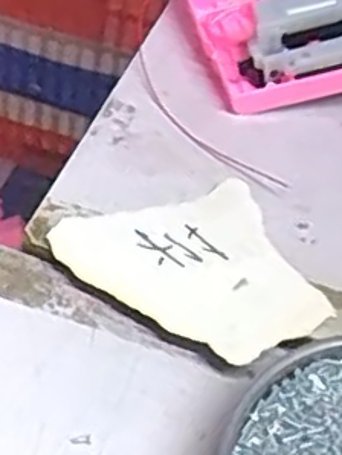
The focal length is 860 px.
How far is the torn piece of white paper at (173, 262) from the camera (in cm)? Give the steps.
Opposite edges: (46, 236), (334, 315)
Real size ≈ 12.2 cm
Apparent size = √((334 − 46)² + (315 − 236)²) = 299 px
Distance = focal length × real size / apparent size = 860 × 12.2 / 299 = 35.1 cm
